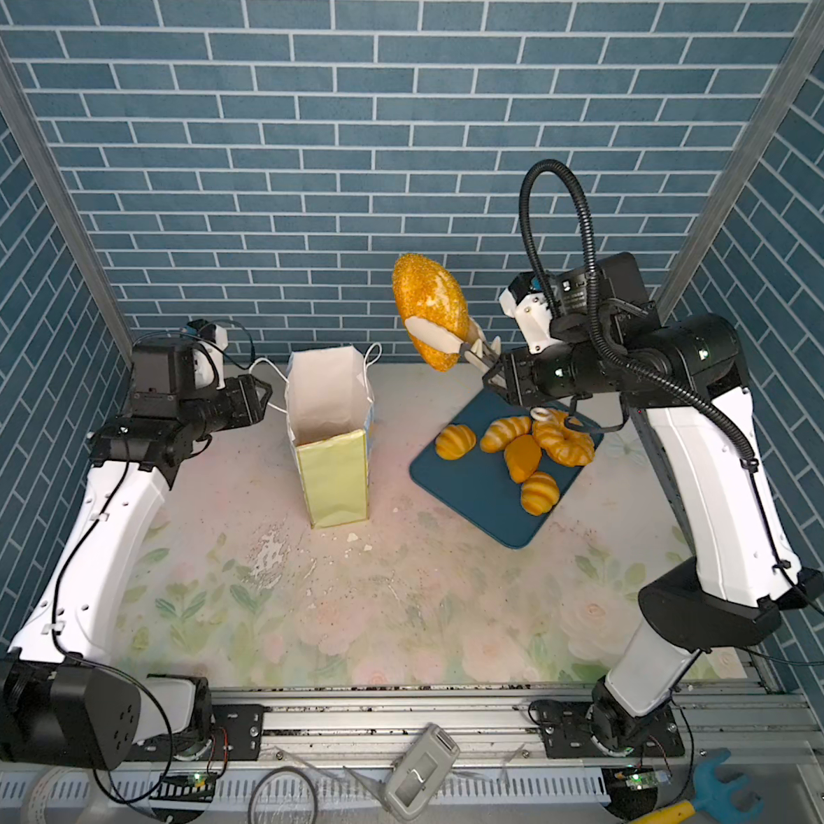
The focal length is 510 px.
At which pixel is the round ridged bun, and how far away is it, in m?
(455, 443), 1.047 m
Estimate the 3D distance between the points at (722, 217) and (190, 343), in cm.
99.0
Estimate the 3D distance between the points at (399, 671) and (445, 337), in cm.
52.5
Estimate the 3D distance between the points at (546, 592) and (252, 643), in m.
0.508
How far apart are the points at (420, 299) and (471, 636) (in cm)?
55.1
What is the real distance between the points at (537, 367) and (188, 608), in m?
0.695
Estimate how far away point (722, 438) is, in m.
0.411
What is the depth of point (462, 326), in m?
0.728
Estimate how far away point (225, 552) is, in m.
0.939
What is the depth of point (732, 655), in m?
0.826
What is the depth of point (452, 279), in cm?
74.4
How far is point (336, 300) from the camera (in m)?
1.144
